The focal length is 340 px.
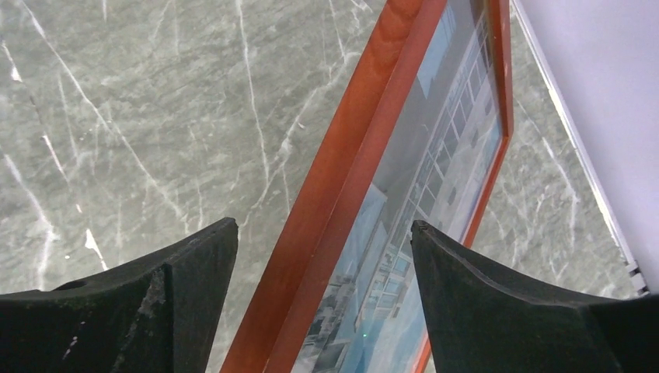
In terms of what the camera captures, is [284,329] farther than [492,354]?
Yes

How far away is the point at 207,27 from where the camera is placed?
394mm

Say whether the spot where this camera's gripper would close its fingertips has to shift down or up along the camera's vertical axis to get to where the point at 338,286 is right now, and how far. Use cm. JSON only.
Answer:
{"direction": "down", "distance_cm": 3.2}

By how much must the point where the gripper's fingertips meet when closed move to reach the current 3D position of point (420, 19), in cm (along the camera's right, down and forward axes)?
(4.4, -9.4, 0.3)

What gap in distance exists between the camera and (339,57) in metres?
0.419

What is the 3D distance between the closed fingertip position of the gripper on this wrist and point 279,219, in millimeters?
252

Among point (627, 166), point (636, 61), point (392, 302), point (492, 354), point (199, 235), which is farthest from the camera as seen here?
point (627, 166)

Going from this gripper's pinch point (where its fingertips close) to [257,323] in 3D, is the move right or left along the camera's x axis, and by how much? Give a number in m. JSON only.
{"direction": "left", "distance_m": 0.024}

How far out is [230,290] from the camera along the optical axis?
0.378 meters

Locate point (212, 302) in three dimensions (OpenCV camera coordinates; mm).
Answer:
(-45, 43, 123)

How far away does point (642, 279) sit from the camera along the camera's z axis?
48.0 centimetres

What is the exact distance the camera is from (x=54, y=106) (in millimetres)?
361

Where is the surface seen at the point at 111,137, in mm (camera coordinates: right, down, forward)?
(-247, -53, 368)

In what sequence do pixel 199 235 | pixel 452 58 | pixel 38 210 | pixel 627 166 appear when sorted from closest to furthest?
pixel 199 235
pixel 452 58
pixel 38 210
pixel 627 166

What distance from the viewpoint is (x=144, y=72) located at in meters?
0.379

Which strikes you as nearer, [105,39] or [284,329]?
[284,329]

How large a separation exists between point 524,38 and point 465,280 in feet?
1.641

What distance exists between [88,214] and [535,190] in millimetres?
546

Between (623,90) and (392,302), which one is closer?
(392,302)

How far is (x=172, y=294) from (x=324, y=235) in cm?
5.8

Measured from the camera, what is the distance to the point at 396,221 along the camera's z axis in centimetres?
21.4

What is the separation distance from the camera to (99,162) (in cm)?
36.5

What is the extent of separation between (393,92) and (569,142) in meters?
0.440

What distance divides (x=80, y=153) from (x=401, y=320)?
372mm

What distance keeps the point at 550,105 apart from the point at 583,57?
0.245 ft

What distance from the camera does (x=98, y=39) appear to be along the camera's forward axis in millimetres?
373

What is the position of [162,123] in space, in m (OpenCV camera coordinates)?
(-0.196, -0.070, 0.378)
